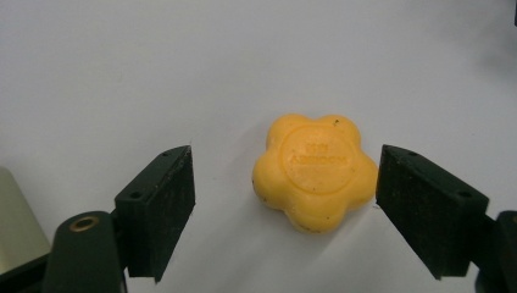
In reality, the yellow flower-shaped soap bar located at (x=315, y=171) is 6.3 centimetres wide.
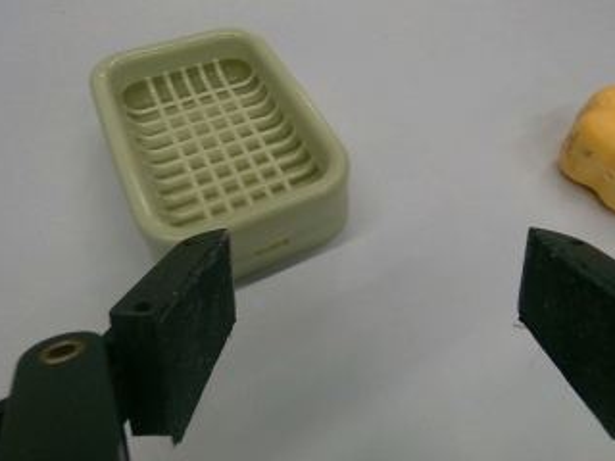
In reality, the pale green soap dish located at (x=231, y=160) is 8.2 centimetres wide.
